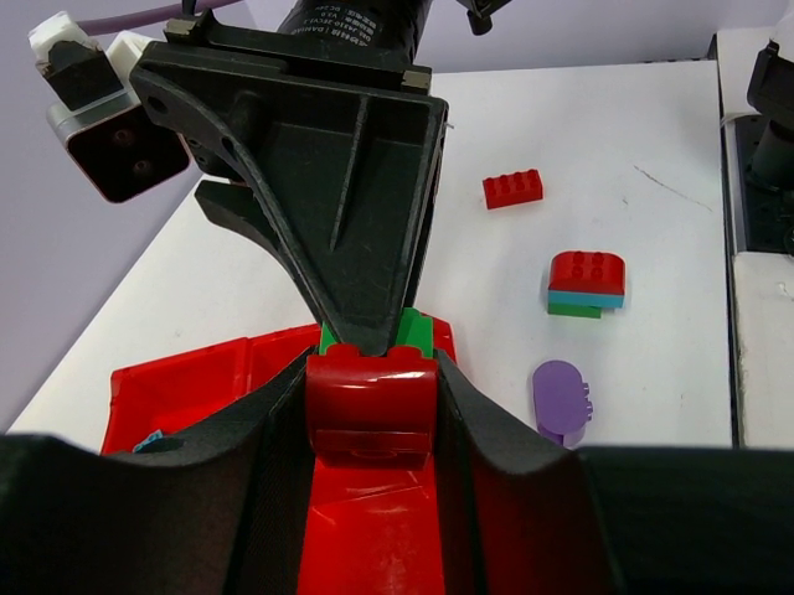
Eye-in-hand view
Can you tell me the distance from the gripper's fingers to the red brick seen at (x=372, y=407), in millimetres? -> 33mm
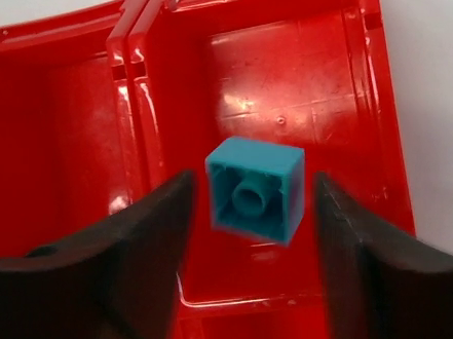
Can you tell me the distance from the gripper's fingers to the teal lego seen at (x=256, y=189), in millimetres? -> 4mm
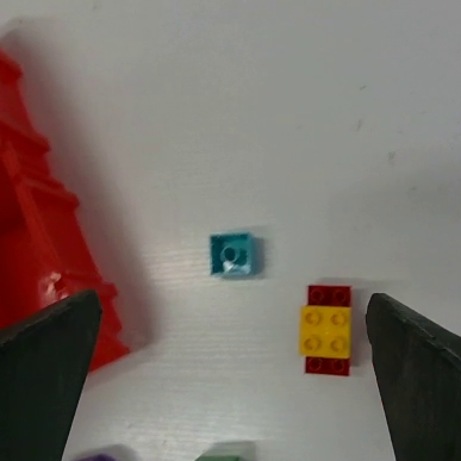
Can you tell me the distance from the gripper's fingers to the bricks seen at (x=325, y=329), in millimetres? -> 180mm
